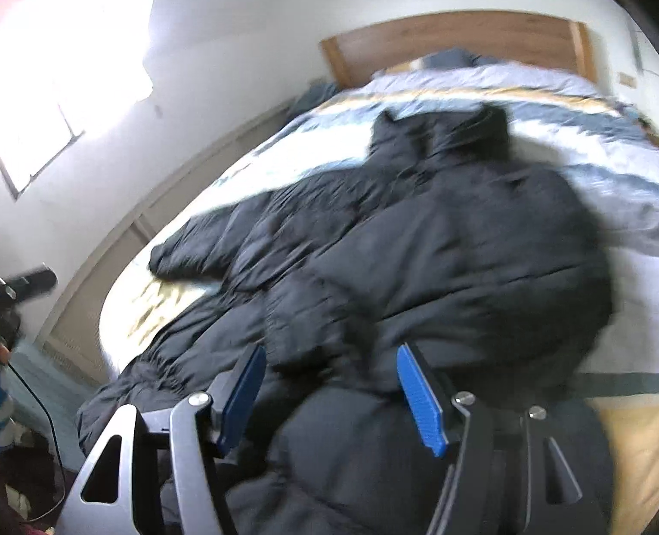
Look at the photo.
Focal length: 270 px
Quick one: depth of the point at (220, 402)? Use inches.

approximately 2.8 in

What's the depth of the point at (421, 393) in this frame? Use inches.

approximately 3.2 in

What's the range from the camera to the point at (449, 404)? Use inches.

approximately 2.7 in

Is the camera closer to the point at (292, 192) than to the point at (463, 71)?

yep

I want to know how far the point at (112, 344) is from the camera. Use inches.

approximately 17.5 in

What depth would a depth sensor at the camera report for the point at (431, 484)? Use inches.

approximately 3.9 in

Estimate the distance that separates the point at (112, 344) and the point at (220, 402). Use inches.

approximately 24.3 in

